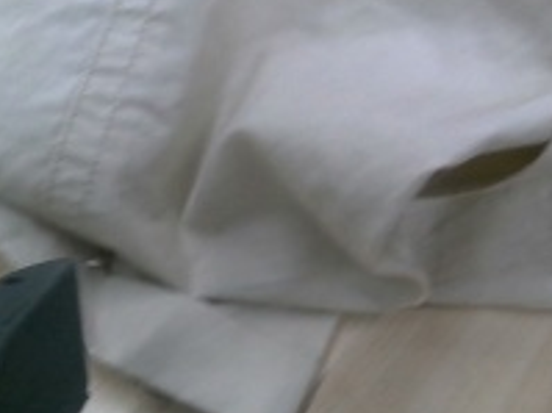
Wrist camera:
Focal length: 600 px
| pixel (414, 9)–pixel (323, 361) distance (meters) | 0.08 |
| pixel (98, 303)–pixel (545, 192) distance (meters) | 0.12 |
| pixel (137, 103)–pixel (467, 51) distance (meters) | 0.07 |
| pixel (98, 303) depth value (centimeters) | 14 |
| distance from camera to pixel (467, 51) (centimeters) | 13 |
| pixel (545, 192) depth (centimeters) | 16 |
